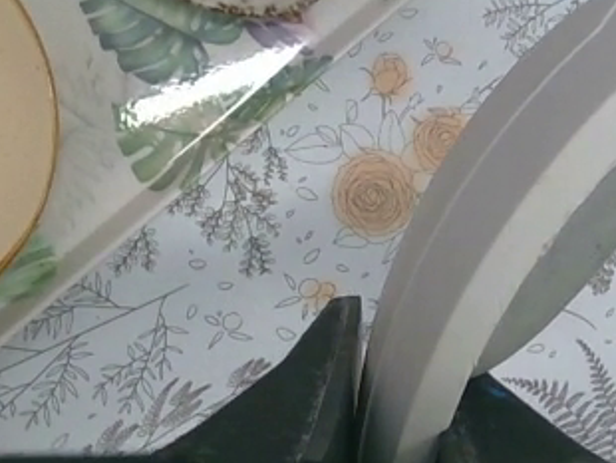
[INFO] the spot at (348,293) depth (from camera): 35.6 centimeters
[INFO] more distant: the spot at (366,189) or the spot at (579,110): The spot at (366,189)
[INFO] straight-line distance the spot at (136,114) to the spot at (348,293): 12.0 centimeters
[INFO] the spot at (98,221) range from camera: 33.4 centimeters
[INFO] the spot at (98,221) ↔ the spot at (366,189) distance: 11.7 centimeters
